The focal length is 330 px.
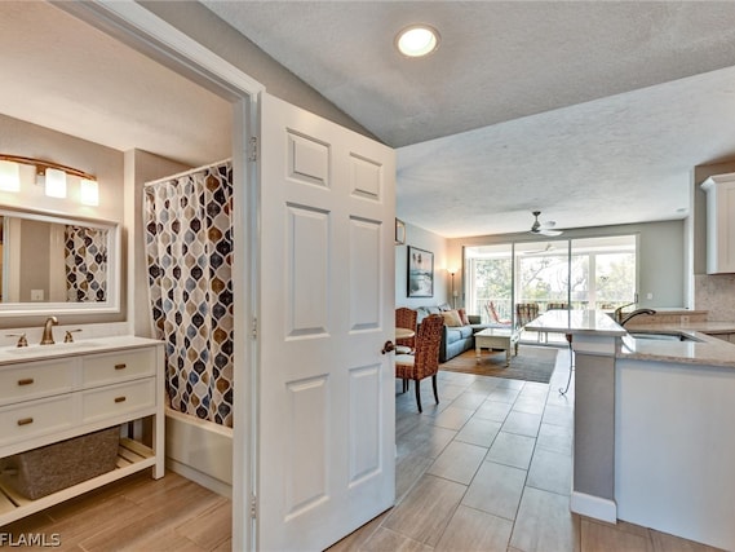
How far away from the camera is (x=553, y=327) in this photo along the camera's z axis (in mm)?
1930

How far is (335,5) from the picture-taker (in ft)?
4.14

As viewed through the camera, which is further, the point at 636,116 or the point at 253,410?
the point at 636,116

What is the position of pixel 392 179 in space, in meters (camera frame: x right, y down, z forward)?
(0.15, -0.57, 1.94)

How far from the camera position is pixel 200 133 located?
7.86ft

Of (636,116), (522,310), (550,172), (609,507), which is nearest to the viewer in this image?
(609,507)

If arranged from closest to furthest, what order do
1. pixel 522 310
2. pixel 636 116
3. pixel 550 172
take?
1. pixel 636 116
2. pixel 550 172
3. pixel 522 310

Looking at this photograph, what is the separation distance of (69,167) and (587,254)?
26.8 ft

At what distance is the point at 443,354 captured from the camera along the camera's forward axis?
5.62m

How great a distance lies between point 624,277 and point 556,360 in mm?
2647

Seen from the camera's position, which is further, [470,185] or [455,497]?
[470,185]

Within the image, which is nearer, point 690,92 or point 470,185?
point 690,92

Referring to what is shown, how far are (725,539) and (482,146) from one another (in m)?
2.94

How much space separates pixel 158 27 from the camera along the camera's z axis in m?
1.13

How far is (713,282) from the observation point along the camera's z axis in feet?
10.5

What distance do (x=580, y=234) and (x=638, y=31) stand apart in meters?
6.43

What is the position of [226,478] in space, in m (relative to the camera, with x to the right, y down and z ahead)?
(-0.87, 1.26, 2.10)

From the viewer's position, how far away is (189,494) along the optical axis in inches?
84.1

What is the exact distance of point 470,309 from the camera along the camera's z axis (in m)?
8.36

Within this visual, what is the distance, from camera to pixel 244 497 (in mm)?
1424

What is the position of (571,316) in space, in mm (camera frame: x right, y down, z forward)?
(1591, 311, 2507)

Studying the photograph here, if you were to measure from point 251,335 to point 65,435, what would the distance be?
1.41 m

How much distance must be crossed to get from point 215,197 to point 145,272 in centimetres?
103
